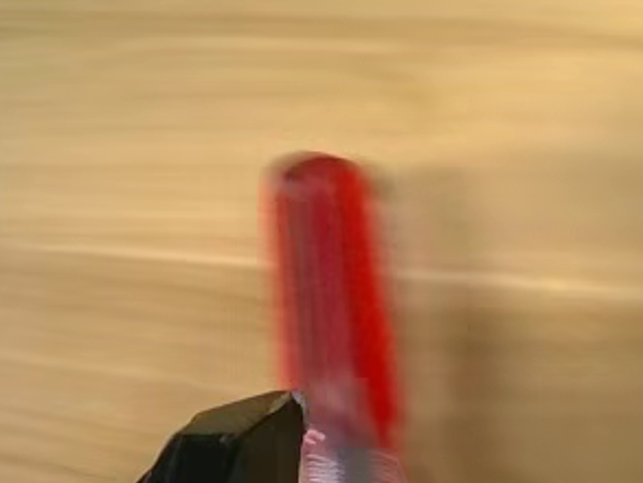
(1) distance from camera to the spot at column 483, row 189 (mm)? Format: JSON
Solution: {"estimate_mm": 206}
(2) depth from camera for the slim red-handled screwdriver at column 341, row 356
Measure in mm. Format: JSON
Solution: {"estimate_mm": 171}
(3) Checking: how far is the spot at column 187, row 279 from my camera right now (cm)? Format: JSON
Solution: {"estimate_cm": 21.4}
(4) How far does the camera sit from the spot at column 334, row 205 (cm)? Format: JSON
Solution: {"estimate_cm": 19.0}
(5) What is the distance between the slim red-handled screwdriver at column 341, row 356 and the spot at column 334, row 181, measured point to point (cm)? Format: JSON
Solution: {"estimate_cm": 4.2}
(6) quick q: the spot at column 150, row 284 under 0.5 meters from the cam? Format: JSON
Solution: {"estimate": true}
